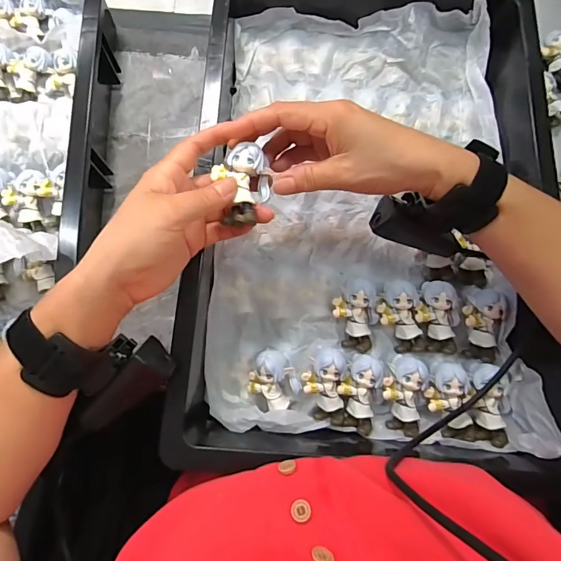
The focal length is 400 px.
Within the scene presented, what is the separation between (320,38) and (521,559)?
17.08 inches

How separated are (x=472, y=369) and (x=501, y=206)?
0.509 ft

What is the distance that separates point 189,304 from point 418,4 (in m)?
0.353

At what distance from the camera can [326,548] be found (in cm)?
23.0

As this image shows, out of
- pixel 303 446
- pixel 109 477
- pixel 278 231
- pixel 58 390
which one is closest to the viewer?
pixel 58 390

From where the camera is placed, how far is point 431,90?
40.2 cm

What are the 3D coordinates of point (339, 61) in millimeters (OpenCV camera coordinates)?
(62, -234, 404)

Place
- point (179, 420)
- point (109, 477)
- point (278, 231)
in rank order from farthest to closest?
1. point (109, 477)
2. point (278, 231)
3. point (179, 420)

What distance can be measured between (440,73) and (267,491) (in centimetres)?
41.5

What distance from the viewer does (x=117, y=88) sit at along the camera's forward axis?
1.350 ft

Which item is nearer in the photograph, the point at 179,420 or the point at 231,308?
the point at 179,420

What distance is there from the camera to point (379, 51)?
400 mm

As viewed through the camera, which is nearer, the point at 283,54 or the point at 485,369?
the point at 485,369

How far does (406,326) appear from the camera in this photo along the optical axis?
0.359 metres

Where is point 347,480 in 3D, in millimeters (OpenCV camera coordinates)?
(38, 114, 254)

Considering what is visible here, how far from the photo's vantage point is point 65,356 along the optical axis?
23.9cm

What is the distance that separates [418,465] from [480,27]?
0.391 meters

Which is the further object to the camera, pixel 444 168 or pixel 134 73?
pixel 134 73

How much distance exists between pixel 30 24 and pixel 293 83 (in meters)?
0.273

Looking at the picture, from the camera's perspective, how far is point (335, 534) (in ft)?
0.768

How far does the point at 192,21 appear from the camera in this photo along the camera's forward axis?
43.0cm

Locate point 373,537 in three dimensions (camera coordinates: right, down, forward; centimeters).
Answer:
(4.6, 12.8, 22.6)

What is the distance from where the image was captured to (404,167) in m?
0.260
